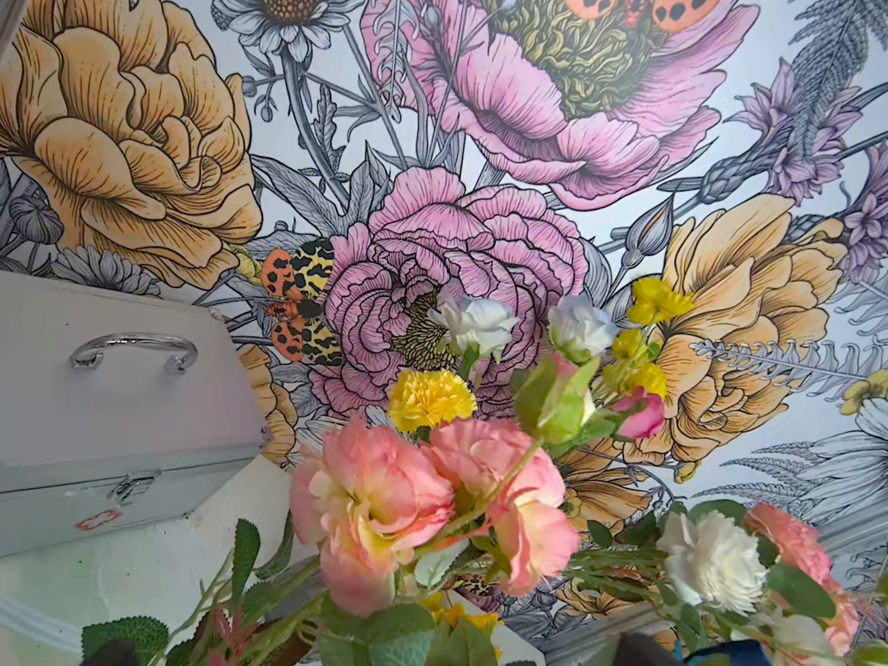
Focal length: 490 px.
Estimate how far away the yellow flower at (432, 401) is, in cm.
39.2
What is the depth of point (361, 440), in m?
0.189
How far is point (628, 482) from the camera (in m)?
0.748
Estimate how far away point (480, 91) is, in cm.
45.1
